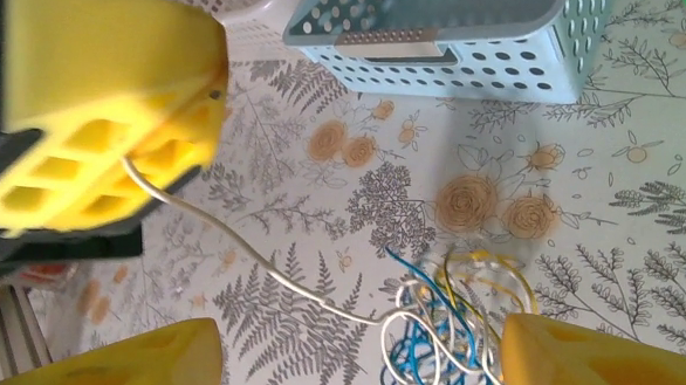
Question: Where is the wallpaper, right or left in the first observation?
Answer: right

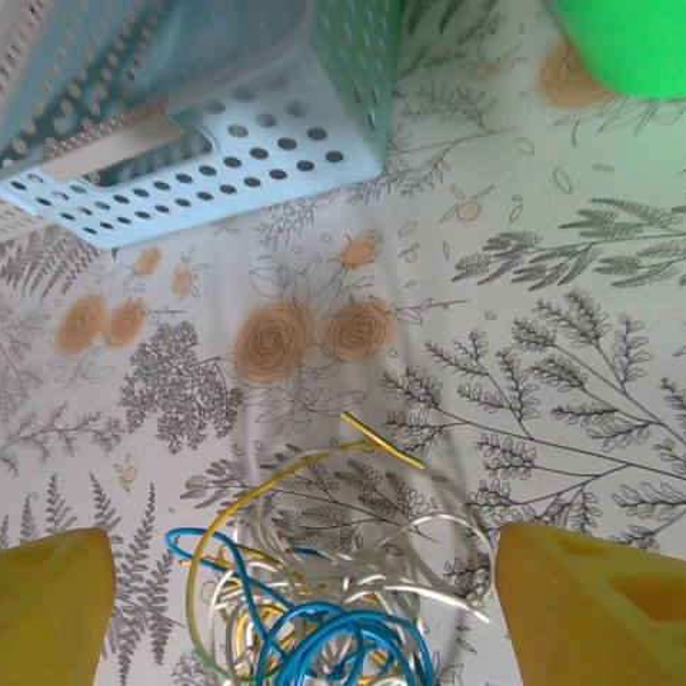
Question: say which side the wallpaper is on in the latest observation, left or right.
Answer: right

